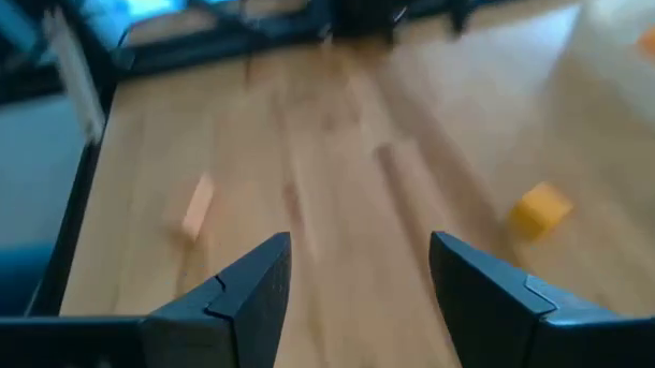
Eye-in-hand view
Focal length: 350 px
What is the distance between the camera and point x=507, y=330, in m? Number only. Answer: 0.067
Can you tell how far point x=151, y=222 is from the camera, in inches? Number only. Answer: 13.9
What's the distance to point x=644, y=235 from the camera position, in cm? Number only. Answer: 29.9
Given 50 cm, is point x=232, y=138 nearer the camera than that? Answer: Yes
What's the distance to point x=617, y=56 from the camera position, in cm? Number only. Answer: 41.3
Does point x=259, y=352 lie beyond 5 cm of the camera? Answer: Yes
